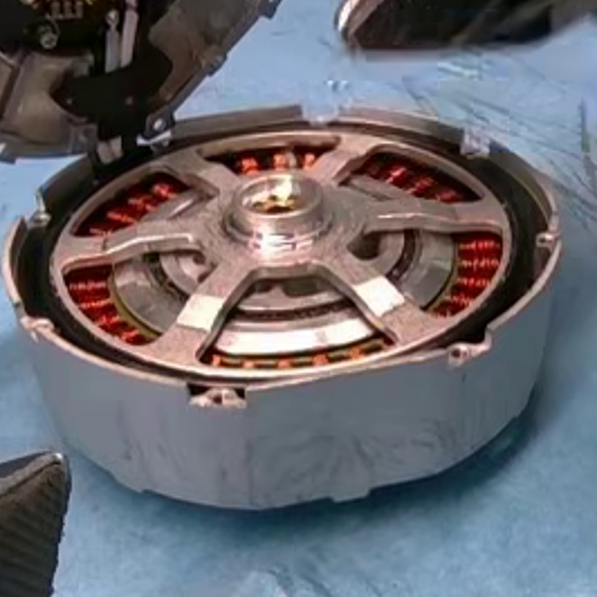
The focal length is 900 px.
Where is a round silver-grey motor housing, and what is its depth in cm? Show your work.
Location: (277, 313)
Opposite edges: (25, 335), (552, 278)
Apparent size = sqrt((552 - 25)^2 + (335 - 278)^2) = 530 px
Physical size: about 8.1 cm
Distance from the camera = focal length * physical size / apparent size = 900 * 8.1 / 530 = 13.8 cm
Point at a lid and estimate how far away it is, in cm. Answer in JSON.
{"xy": [37, 10], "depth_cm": 15.3}
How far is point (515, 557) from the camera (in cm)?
13.8
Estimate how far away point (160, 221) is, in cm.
16.5
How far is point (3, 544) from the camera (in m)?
0.085
